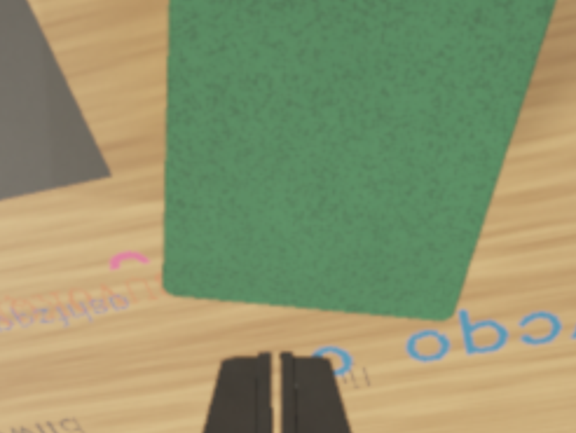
Find the depth of the spot at pixel 247,270. Measure in inches. Roughly is fine. Answer: ~7 inches
What's the z-distance of the sponge located at 352,36 from the camera in inches? Roughly is fine. Answer: ~5 inches
What distance separates the sponge located at 352,36 from the spot at pixel 247,270 in inches? Roughly is fine. Answer: ~2 inches
Let me check the distance from the spot at pixel 22,300 to the spot at pixel 520,214. Measure in inches. Roughly is fine. Answer: ~6 inches
What's the z-distance of the spot at pixel 115,275 from the camera in inches? Roughly is fine. Answer: ~9 inches
Estimate the distance that separates the spot at pixel 115,275 and the spot at pixel 12,10. Measure in inches. Roughly is fine. Answer: ~3 inches
Which of the spot at pixel 22,300 and the spot at pixel 12,10 is at the greater distance from the camera? Answer: the spot at pixel 22,300
Estimate the camera's range to the spot at pixel 520,214. Measure in inches. Roughly is fine. Answer: ~8 inches
